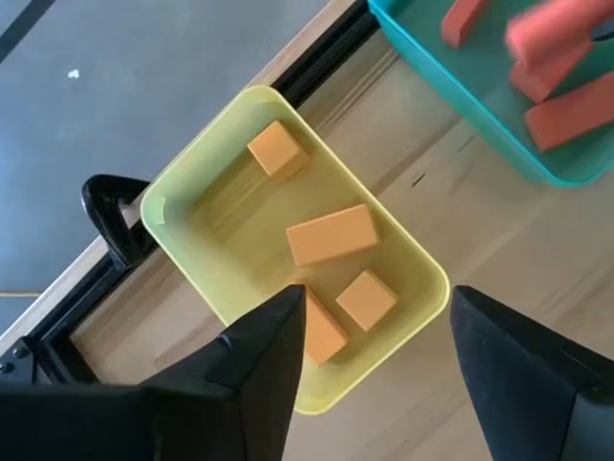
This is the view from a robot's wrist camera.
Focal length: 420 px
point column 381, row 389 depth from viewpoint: 30.4 cm
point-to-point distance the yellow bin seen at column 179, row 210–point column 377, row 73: 18.5 cm
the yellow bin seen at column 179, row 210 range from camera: 33.0 cm
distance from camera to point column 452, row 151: 29.6 cm
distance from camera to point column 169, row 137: 133.0 cm
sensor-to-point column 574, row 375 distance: 5.9 cm
